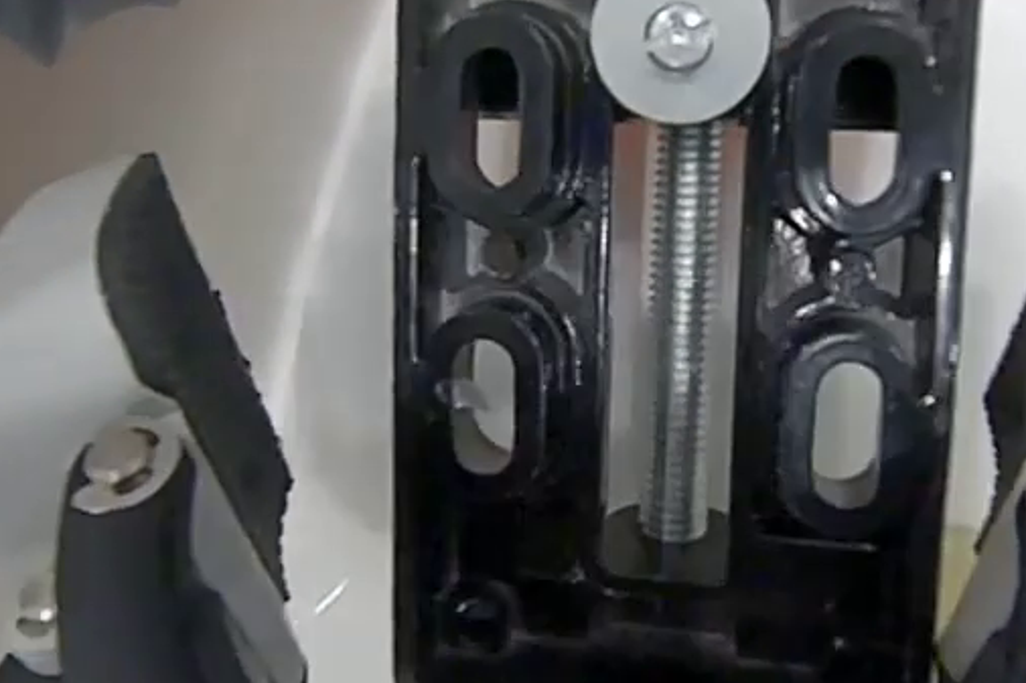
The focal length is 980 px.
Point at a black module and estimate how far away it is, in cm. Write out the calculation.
Location: (789, 625)
Opposite edges: (398, 239), (959, 260)
Size in the image = √((959 − 398)² + (260 − 239)²) = 561 px
True size ≈ 5.9 cm
Depth = focal length × true size ÷ size in the image = 980 × 5.9 ÷ 561 = 10.3 cm
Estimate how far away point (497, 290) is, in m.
0.106
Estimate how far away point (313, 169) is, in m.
0.154
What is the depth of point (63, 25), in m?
0.100
